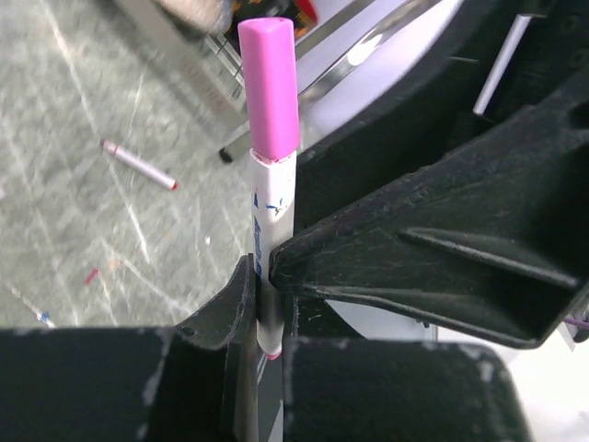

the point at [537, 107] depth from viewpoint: 8.4 centimetres
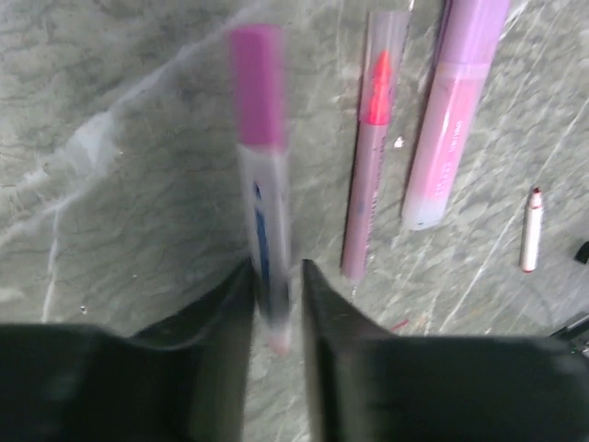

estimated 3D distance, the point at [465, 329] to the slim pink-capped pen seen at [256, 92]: 28.1 centimetres
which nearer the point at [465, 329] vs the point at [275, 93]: the point at [275, 93]
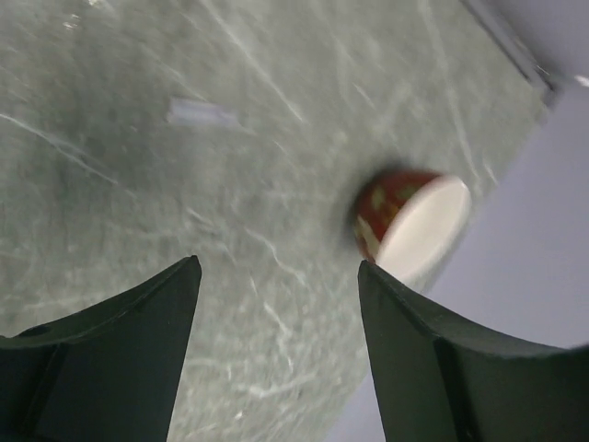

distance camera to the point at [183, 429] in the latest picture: 39.8 centimetres
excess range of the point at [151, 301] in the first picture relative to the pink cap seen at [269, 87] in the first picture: 25.8 centimetres
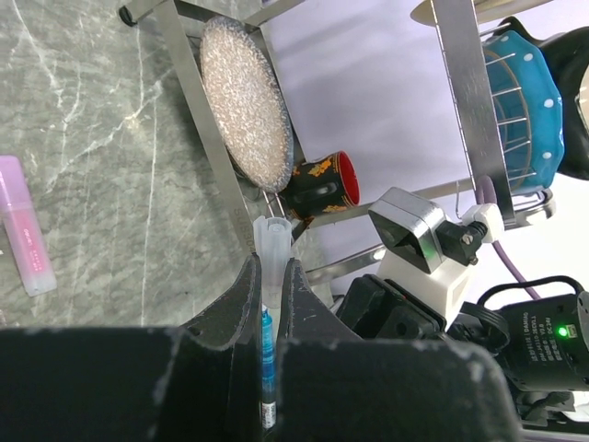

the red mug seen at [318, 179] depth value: 61.2 centimetres
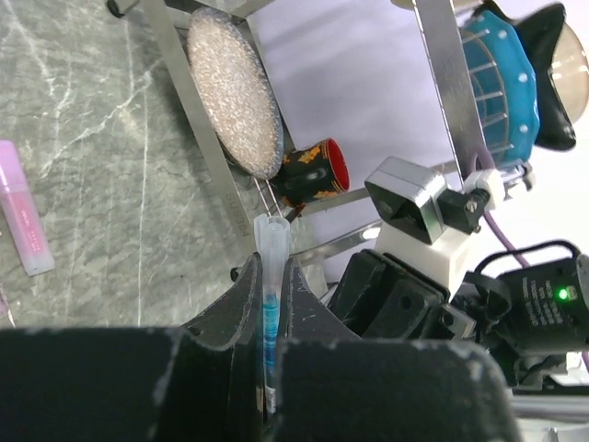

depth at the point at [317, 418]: 2.9 centimetres
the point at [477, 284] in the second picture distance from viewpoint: 26.9 centimetres
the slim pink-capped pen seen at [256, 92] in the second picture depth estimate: 9.6 centimetres
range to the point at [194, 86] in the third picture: 20.3 centimetres
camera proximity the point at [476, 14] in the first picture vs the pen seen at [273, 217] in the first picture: the pen seen at [273, 217] in the first picture
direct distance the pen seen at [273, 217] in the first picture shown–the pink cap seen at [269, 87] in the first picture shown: 3.3 centimetres
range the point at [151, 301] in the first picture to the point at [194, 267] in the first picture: 6.4 centimetres
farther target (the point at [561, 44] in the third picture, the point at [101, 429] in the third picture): the point at [561, 44] in the third picture
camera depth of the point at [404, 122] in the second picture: 15.9 centimetres
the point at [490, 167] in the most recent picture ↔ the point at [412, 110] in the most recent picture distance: 40.1 centimetres
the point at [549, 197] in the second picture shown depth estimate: 26.3 centimetres
